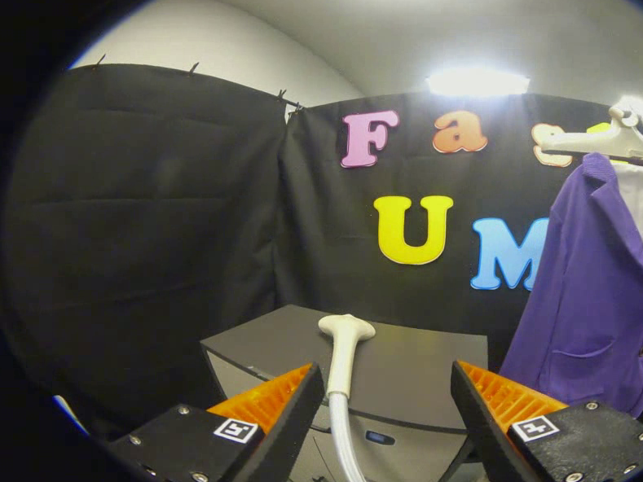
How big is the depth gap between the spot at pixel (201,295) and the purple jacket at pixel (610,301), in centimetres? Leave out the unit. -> 74
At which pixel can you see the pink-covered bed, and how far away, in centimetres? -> Pink-covered bed not visible.
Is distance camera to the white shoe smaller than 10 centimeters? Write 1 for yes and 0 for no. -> No white shoe in view.
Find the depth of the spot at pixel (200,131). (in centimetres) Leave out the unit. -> 95
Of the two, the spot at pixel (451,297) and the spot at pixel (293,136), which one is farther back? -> spot at pixel (293,136)
